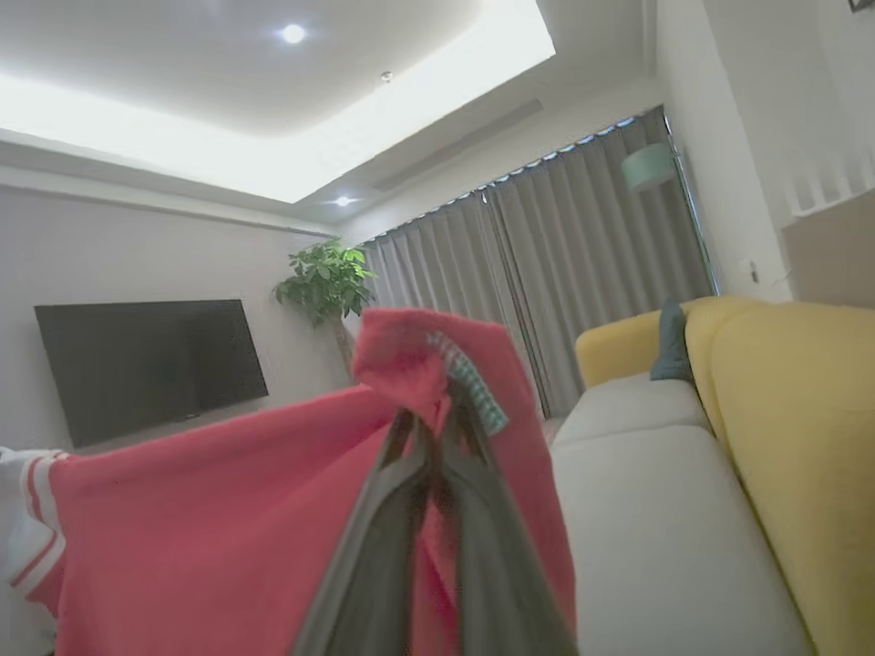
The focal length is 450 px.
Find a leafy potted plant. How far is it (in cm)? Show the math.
Position in the image: (325, 288)
Endpoints: (311, 321), (363, 266)
Span in pixels = sqrt((363 - 311)^2 + (321 - 266)^2) = 76 px
Actual span ≈ 63.9 cm
Depth = focal length * actual span / span in pixels = 450 * 63.9 / 76 = 378.4 cm
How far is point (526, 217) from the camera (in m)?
3.757
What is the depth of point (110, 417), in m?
2.272
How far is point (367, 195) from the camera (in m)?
4.186
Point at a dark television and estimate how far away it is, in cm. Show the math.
Position in the image: (155, 361)
Endpoints: (54, 378), (247, 324)
Span in pixels = sqrt((247 - 54)^2 + (378 - 324)^2) = 200 px
Actual span ≈ 118.2 cm
Depth = focal length * actual span / span in pixels = 450 * 118.2 / 200 = 265.9 cm
